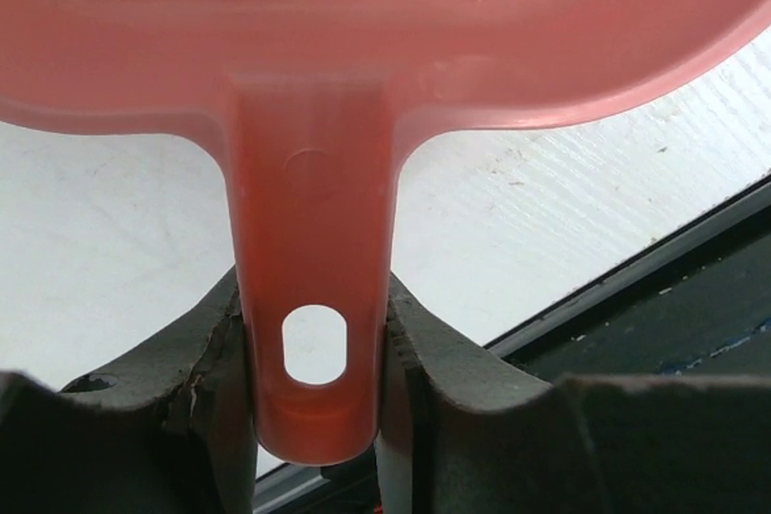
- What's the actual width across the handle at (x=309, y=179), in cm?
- about 2.6 cm
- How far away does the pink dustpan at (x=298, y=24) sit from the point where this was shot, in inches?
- about 4.1 in
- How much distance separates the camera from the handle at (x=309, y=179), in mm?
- about 92 mm
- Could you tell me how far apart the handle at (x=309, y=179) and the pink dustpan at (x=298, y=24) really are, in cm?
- about 3.1 cm
